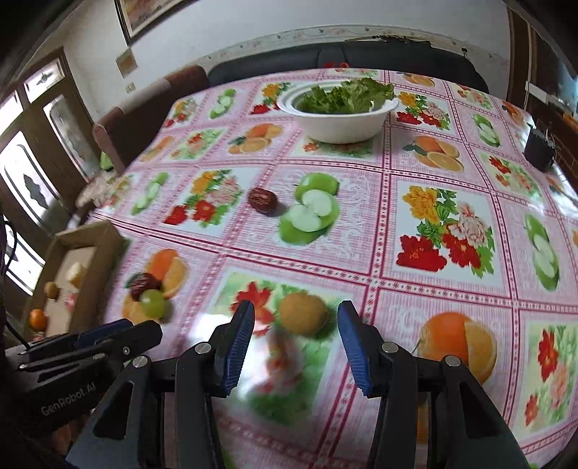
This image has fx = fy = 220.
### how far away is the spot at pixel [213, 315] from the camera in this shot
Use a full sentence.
The camera depth at the spot at pixel [213, 315] is 151 mm.

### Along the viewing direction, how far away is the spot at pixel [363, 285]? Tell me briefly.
The depth of the spot at pixel [363, 285] is 144 mm.

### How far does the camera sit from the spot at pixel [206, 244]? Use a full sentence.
From where the picture was taken, the spot at pixel [206, 244] is about 193 mm away.

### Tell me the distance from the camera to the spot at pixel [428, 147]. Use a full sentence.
From where the picture was taken, the spot at pixel [428, 147] is about 221 mm away.

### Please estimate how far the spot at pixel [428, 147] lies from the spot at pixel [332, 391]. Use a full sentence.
Measured in 3D, the distance from the spot at pixel [428, 147] to the spot at pixel [332, 391] is 279 mm.

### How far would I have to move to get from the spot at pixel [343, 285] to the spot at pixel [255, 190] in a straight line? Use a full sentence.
A string stretched from the spot at pixel [343, 285] to the spot at pixel [255, 190] would measure 113 mm.

